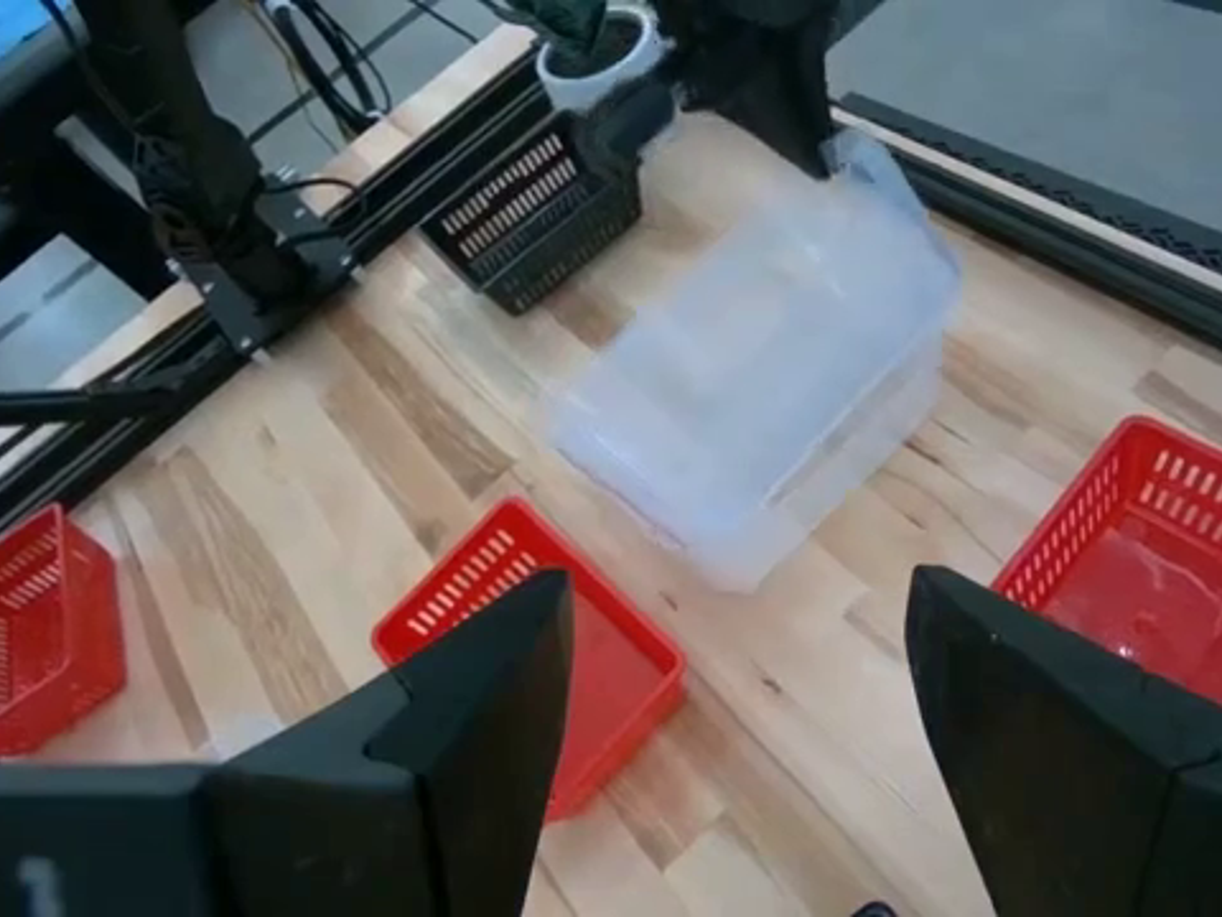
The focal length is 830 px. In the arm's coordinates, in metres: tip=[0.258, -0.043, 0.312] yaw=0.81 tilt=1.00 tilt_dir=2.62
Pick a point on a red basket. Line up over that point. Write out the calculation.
Red basket: at (1192, 561)
Going straight down, the gripper lands at: (950, 898)
Gap right in the picture ≈ 0.139 m
Gap up in the picture ≈ 0.139 m
Picture right, in the arm's axes = (cos(yaw), sin(yaw)) = (cos(0.81), sin(0.81)) = (0.689, 0.724)
Picture up, in the arm's axes = (-sin(yaw), cos(yaw)) = (-0.724, 0.689)
Move = gap right · picture right + gap up · picture up = 0.139 · (0.689, 0.724) + 0.139 · (-0.724, 0.689) = (-0.005, 0.196) m
Target = tip + move = (0.258, -0.043) + (-0.005, 0.196) = (0.253, 0.153) m
Distance to move = √((-0.005)² + 0.196²) = 0.196 m
Lined up already (within 0.02 m)? 0.196 ≥ 0.02, so no
